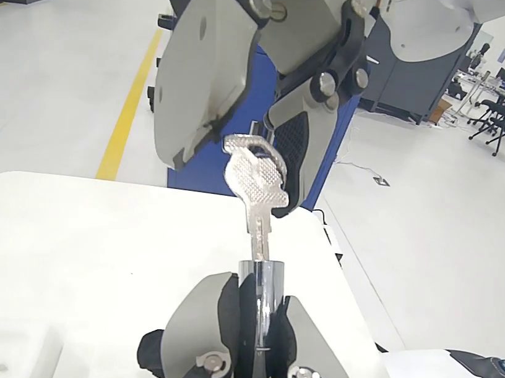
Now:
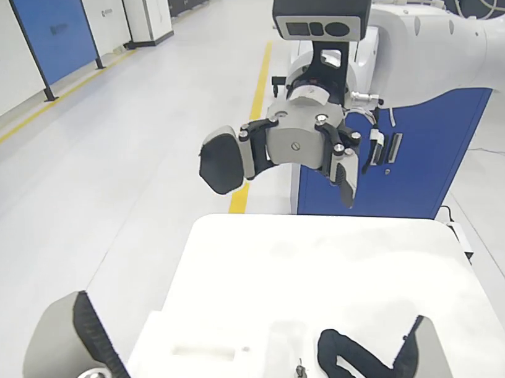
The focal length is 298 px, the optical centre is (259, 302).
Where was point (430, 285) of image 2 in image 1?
[292, 274]
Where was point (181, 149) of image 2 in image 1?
[36, 113]
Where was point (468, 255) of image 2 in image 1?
[338, 256]
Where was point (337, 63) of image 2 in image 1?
out of view
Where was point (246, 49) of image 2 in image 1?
[133, 28]
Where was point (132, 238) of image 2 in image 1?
out of view
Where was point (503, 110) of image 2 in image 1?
[371, 134]
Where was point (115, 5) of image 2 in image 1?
out of view
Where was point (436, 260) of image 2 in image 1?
[300, 248]
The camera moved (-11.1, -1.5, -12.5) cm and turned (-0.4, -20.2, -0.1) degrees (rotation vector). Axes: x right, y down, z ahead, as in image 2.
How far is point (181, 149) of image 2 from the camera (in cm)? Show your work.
Same point in image 1: (36, 113)
Lens distortion: too large to triangulate
Depth ≈ 235.7 cm
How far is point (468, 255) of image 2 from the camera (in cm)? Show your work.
Same point in image 1: (338, 256)
Lens distortion: too large to triangulate
Depth ≈ 141.7 cm
